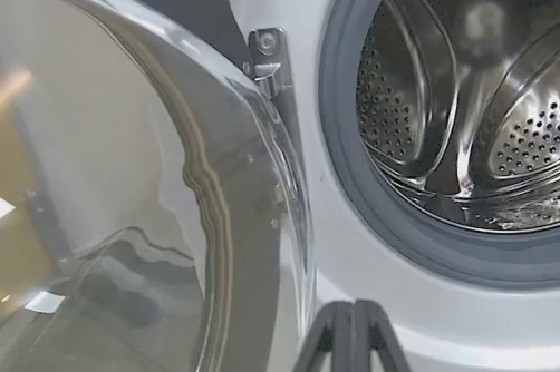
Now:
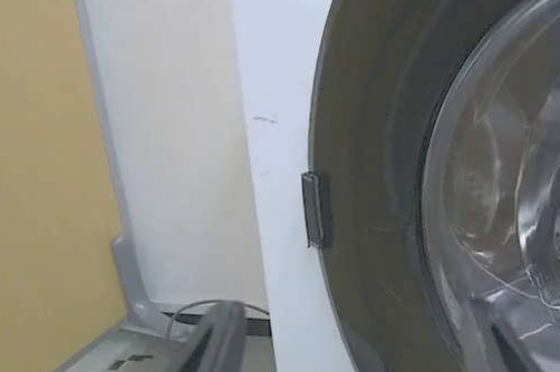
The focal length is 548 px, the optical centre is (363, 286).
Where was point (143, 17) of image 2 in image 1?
out of view
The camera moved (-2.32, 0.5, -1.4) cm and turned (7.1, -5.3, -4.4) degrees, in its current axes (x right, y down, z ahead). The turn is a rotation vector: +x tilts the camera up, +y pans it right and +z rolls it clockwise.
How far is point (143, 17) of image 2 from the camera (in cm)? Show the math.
In image 1: out of view, so can't triangulate
Depth ~ 95.0 cm
